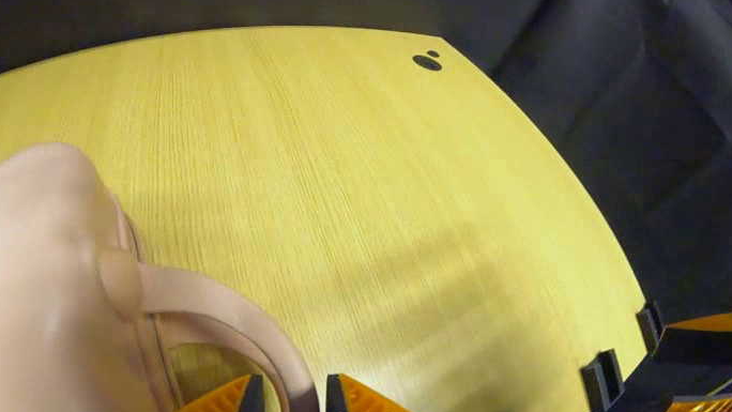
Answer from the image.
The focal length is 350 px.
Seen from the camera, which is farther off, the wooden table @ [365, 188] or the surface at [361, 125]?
the surface at [361, 125]
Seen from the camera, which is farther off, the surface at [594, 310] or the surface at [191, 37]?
the surface at [191, 37]
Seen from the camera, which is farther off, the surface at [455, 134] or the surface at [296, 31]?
the surface at [296, 31]
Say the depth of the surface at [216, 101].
36.8 centimeters
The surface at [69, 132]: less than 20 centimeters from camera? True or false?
false
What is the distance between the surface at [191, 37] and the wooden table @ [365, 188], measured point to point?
41.0 centimeters
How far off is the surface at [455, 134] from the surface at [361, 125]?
13.5 centimeters
